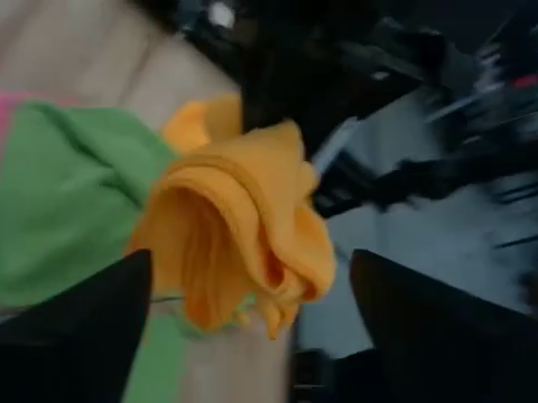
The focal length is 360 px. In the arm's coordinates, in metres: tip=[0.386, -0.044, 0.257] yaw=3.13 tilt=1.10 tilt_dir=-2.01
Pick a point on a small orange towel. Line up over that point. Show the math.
Small orange towel: at (235, 231)
Spot straight below the gripper: (24, 375)
Error right in the image ≈ 0.003 m
Error up in the image ≈ 0.019 m
Image right, in the arm's axes = (cos(yaw), sin(yaw)) = (cos(3.13), sin(3.13)) = (-1.000, 0.012)
Image up, in the arm's axes = (-sin(yaw), cos(yaw)) = (-0.012, -1.000)
Move = error right × image right + error up × image up = 0.003 × (-1.000, 0.012) + 0.019 × (-0.012, -1.000) = (-0.003, -0.019) m
New position = tip + move = (0.386, -0.044) + (-0.003, -0.019) = (0.383, -0.063) m
Distance to move = √((-0.003)² + (-0.019)²) = 0.019 m
Already lined up (within 0.02 m)? 0.019 < 0.02, so yes
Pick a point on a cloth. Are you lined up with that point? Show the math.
Cloth: at (85, 160)
Spot straight below the gripper: (24, 375)
Error right in the image ≈ -0.010 m (measured in the arm's xy plane; from this camera angle, the point appears right of the landing spot)
Error up in the image ≈ 0.179 m
Image right, in the arm's axes = (cos(yaw), sin(yaw)) = (cos(3.13), sin(3.13)) = (-1.000, 0.012)
Image up, in the arm's axes = (-sin(yaw), cos(yaw)) = (-0.012, -1.000)
Move = error right × image right + error up × image up = -0.010 × (-1.000, 0.012) + 0.179 × (-0.012, -1.000) = (0.008, -0.179) m
New position = tip + move = (0.386, -0.044) + (0.008, -0.179) = (0.394, -0.223) m
Distance to move = √(0.008² + (-0.179)²) = 0.179 m
Lined up (within 0.02 m)? 0.179 ≥ 0.02, so no
